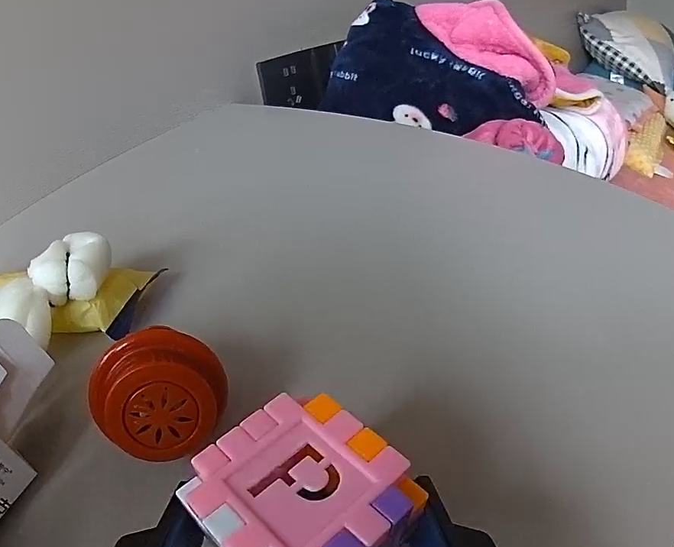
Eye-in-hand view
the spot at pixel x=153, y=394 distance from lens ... 12.4 cm.
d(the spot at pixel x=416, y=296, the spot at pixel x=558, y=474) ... 9.5 cm.
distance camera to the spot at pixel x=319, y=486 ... 8.3 cm.
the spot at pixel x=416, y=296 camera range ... 19.6 cm.
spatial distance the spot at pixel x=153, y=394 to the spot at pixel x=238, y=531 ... 6.1 cm.
